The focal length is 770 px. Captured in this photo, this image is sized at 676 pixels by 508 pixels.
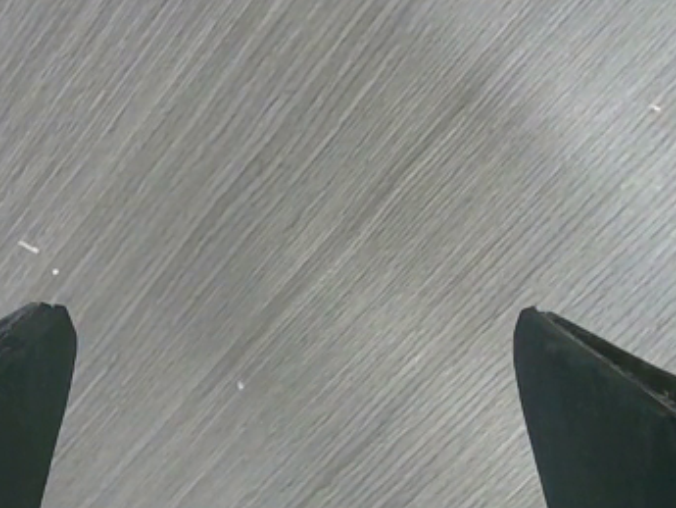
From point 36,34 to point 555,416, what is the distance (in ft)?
0.970

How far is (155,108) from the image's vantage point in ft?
1.079

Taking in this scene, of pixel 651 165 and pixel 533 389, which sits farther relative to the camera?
pixel 651 165

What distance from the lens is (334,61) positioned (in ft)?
1.013

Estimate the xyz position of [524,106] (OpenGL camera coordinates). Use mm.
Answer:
(71, 57, -296)

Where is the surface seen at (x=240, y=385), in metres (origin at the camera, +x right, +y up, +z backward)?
(-0.044, -0.058, -0.342)

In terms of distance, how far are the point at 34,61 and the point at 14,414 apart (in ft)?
0.859

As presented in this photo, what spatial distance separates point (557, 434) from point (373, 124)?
0.200 m

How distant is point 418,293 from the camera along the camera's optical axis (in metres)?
0.317

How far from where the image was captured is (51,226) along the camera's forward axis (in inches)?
13.78

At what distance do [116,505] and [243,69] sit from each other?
213mm

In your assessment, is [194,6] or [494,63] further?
[194,6]

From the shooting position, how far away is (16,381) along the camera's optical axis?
118 mm

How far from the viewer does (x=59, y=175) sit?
345 mm

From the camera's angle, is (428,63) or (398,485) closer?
(428,63)

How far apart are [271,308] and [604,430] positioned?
0.766 feet

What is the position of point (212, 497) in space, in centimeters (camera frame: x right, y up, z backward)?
(-5.8, -11.1, -35.4)

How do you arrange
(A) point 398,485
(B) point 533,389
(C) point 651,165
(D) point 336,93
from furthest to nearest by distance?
(A) point 398,485
(D) point 336,93
(C) point 651,165
(B) point 533,389

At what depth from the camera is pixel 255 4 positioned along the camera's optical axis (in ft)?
1.023

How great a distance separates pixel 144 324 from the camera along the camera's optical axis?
348 mm

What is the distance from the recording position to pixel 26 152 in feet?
1.136

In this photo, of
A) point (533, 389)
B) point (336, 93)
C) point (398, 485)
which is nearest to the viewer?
point (533, 389)

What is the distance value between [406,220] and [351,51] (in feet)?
0.234
